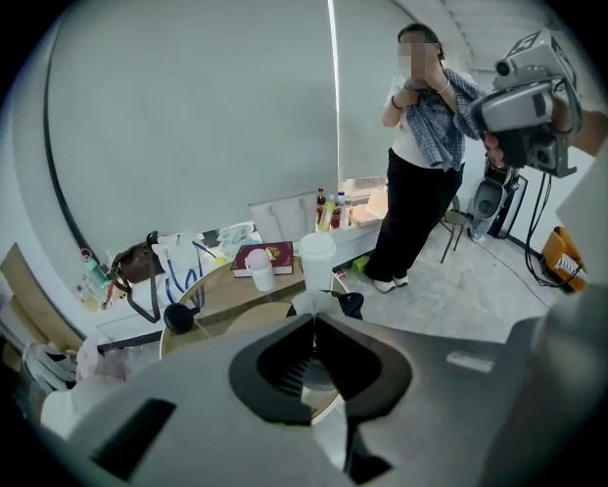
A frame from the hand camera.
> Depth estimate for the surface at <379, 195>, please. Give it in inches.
About 43.2 in from the camera.
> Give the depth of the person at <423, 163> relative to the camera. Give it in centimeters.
46.2 cm, roughly.
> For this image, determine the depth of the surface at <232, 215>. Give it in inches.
That's 30.3 in.
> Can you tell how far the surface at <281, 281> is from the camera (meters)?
Maybe 0.518 m.
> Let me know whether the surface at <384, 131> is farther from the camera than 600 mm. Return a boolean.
true
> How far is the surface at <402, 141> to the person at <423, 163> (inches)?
The distance is about 5.2 in.
